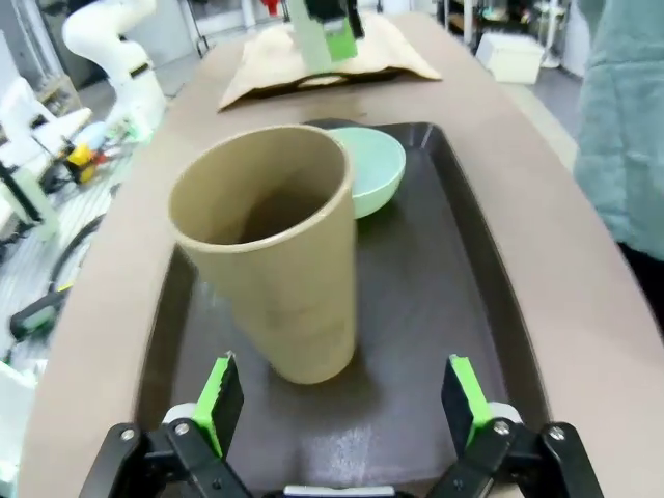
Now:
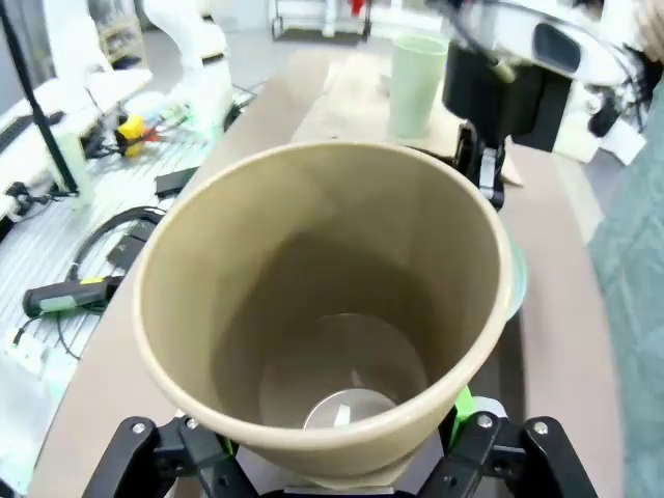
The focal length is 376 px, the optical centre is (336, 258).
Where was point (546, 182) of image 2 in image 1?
[466, 73]
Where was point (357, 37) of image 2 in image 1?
hidden
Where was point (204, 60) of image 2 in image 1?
[132, 74]
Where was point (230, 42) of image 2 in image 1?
[163, 74]
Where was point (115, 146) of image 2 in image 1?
[70, 176]
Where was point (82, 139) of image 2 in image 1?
[39, 182]
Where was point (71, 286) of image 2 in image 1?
[48, 298]
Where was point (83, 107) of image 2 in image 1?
[35, 156]
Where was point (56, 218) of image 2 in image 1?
[29, 254]
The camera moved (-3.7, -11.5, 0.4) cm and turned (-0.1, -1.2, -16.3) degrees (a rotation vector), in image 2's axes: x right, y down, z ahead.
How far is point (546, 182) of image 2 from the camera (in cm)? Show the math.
Same point in image 1: (466, 73)
Lens distortion: too large to triangulate
Depth by eye ≈ 56.4 cm
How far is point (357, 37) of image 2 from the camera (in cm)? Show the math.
Same point in image 1: hidden, so can't triangulate
Depth by eye ≈ 352.9 cm
